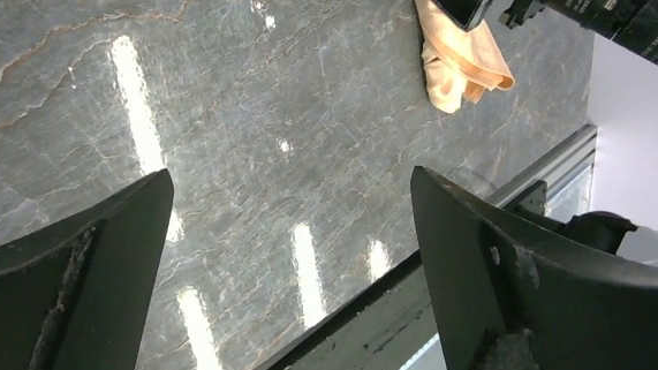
- How far ahead along the tool axis is the cloth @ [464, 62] from the TCP in centimetres?
- 22.3 cm
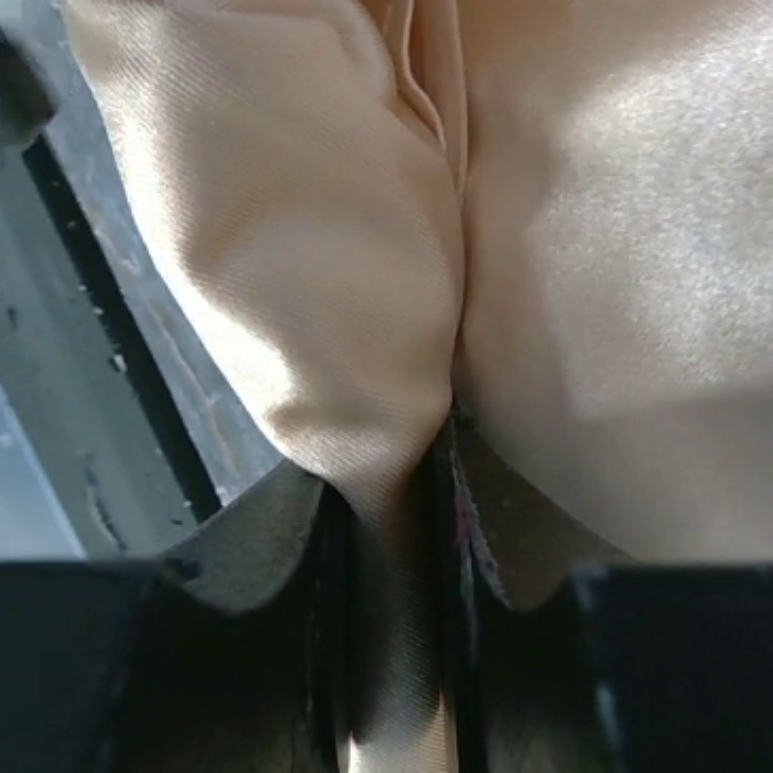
- How far ahead along the tool axis is the cloth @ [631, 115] from the TCP in centimetres?
- 0.6 cm
